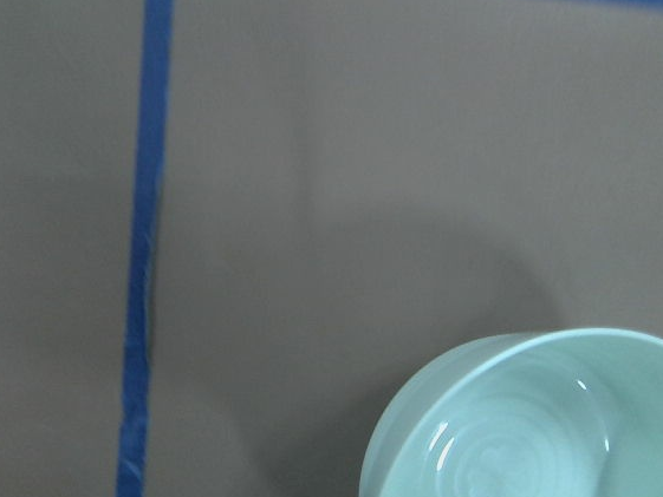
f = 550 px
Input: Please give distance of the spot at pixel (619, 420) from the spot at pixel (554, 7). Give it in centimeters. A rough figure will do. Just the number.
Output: 15
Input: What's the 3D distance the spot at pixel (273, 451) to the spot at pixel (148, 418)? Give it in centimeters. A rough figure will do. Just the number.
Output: 5
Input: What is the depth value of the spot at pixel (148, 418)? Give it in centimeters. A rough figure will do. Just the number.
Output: 19
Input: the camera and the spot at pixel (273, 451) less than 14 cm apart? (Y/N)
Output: N
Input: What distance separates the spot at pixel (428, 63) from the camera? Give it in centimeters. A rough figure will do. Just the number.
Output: 19
